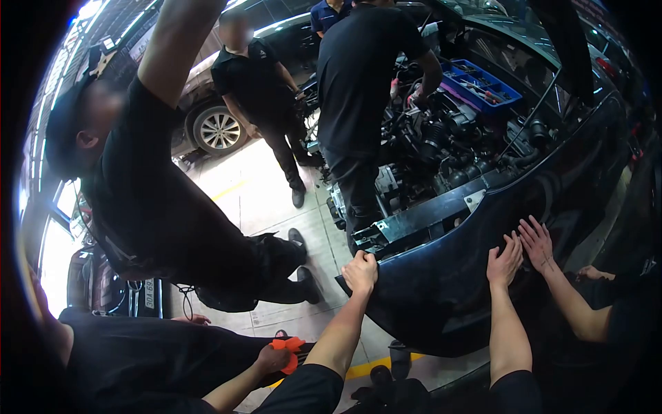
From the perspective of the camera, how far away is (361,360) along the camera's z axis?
40.79 inches

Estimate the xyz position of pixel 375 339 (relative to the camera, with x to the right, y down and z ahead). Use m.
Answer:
(0.219, 0.974, 1.246)

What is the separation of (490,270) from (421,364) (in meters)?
0.984

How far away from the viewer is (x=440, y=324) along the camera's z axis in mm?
604

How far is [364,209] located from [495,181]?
1.788 feet

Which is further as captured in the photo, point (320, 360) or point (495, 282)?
point (495, 282)

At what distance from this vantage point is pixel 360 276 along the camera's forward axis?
533mm

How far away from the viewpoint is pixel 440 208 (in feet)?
2.033

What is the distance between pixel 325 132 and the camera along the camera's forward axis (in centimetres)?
75.4

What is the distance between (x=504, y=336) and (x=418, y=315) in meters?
0.338

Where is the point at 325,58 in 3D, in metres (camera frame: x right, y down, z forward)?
(-0.063, -0.480, 0.592)

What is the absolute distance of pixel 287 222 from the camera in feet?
5.756

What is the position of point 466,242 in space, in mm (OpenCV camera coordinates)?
(367, 122, 548)

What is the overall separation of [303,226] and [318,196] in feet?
0.934

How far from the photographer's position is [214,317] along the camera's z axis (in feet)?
4.822

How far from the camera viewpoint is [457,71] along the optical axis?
923 millimetres

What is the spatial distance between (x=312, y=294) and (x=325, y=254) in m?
0.319

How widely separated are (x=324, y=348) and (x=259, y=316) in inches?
55.50

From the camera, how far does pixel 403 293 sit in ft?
1.796
